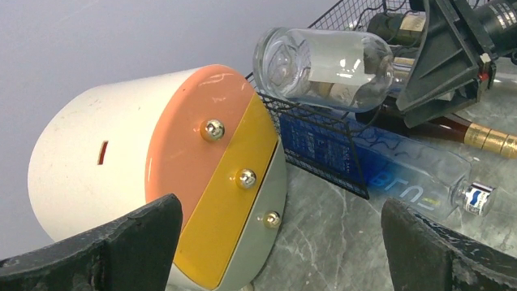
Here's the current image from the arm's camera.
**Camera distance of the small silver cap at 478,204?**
14.3 in

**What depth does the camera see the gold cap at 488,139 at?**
17.2 in

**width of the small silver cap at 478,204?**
1.2 in

